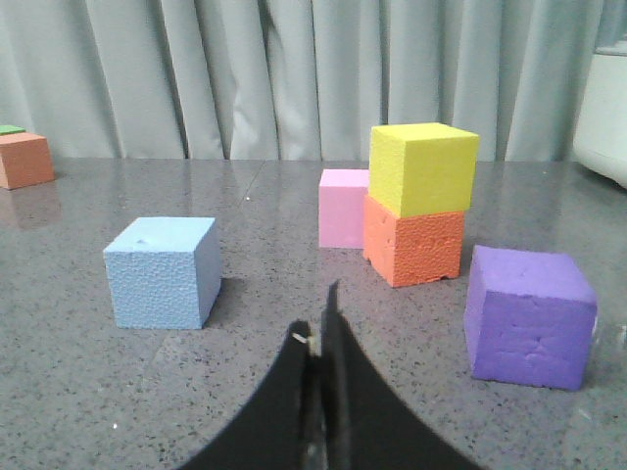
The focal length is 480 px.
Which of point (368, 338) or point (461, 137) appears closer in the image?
point (368, 338)

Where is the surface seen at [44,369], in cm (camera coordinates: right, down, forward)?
(-16.2, 8.9, 29.6)

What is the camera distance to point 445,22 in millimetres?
701

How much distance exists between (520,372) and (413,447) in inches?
9.61

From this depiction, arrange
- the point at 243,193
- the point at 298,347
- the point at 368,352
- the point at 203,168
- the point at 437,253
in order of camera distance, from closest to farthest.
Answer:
the point at 298,347
the point at 368,352
the point at 437,253
the point at 243,193
the point at 203,168

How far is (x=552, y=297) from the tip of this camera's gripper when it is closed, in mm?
190

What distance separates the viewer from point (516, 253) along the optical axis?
0.309 metres

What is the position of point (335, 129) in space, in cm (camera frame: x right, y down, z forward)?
(4.0, -14.8, 76.1)

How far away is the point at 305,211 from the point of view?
55.8 cm

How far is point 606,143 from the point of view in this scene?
598mm

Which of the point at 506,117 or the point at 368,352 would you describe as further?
the point at 506,117

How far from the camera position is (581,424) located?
25.3 cm

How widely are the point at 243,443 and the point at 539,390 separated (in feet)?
0.853

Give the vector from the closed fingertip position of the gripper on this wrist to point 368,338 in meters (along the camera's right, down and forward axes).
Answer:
(0.036, 0.045, 0.207)

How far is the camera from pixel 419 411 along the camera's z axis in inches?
10.29

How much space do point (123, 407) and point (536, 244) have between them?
38.5cm

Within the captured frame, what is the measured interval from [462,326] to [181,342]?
19.2 cm

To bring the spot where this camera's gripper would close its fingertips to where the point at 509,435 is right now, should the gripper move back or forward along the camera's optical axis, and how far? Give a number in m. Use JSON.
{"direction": "forward", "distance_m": 0.130}

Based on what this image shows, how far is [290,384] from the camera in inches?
3.29

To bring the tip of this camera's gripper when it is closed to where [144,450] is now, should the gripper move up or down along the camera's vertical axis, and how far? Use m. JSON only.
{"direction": "down", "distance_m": 0.080}

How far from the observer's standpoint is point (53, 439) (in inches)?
9.68

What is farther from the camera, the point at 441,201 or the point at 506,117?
the point at 506,117

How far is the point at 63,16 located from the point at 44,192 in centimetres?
28.4

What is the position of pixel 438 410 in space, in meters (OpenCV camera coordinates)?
(0.069, 0.101, 0.262)

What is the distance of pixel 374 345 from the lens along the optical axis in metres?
0.317

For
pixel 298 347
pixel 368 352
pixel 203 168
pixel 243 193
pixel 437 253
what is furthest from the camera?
pixel 203 168

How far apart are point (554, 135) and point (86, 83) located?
2.376 ft
